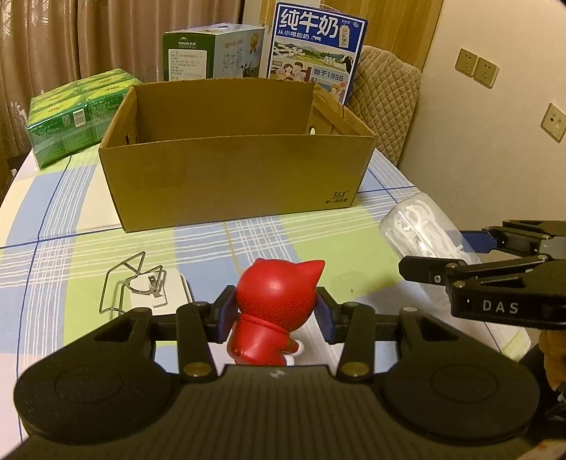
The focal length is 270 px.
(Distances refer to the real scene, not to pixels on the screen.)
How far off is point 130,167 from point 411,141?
105.1 centimetres

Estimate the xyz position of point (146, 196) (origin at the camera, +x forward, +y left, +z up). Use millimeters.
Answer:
(282, 158, 39)

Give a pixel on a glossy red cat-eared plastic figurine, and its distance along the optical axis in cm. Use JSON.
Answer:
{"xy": [275, 311], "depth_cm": 12.9}

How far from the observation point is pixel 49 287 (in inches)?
9.07

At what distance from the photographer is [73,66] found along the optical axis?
875mm

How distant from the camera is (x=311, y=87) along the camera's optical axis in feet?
1.473

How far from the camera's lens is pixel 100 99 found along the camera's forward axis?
1.254 ft

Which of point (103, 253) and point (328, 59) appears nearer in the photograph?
point (103, 253)

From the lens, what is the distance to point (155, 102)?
1.251ft

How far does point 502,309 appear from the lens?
0.094 meters

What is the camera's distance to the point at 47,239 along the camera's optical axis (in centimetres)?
27.3

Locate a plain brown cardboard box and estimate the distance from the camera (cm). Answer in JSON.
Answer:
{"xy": [233, 177], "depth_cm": 30.3}

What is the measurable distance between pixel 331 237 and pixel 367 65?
63.4 centimetres

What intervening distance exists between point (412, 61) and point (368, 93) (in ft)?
0.939

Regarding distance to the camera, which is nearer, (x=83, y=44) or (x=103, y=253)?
(x=103, y=253)

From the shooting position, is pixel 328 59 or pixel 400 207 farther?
pixel 328 59

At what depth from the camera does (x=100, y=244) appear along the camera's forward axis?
29.1 centimetres

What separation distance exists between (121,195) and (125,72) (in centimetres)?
46.1

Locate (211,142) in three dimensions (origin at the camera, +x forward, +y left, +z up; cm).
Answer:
(25.7, 7.2, 8.9)
